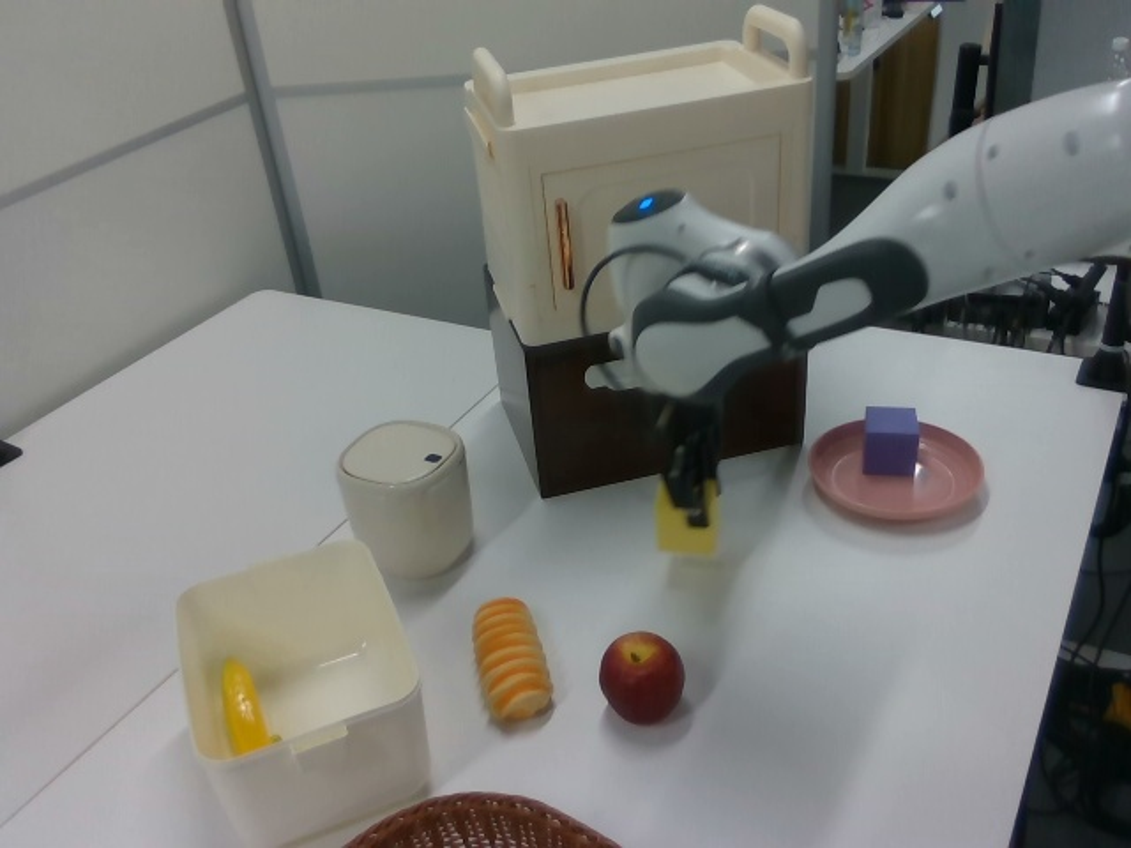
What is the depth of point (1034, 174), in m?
0.67
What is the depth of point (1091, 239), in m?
0.68
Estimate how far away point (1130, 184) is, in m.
0.64
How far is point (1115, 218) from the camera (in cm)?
66.1
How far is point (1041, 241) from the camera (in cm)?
69.2
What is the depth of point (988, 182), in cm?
69.5
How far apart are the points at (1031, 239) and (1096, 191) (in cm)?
5.1
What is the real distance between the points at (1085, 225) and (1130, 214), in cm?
2.5
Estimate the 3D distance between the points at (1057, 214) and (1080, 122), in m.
0.06
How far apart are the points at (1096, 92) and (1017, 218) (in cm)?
8.5
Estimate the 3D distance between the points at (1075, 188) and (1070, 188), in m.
0.003
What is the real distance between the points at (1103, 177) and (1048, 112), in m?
0.06
